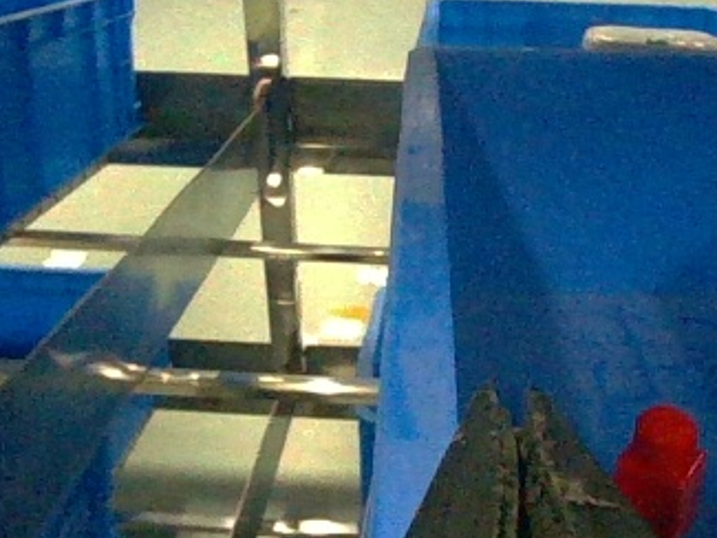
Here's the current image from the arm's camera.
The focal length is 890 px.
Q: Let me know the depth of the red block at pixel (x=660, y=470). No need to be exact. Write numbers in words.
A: three hundred sixty-seven millimetres
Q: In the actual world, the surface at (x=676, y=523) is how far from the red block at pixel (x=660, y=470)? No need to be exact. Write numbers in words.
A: twenty-seven millimetres
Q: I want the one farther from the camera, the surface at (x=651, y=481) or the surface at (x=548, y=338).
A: the surface at (x=548, y=338)
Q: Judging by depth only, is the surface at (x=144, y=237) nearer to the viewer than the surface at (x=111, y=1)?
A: yes
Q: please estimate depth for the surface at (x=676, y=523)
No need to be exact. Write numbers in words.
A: three hundred seventy-five millimetres
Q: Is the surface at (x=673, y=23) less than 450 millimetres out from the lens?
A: no
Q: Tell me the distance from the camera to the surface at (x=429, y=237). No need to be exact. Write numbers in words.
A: two hundred ninety millimetres
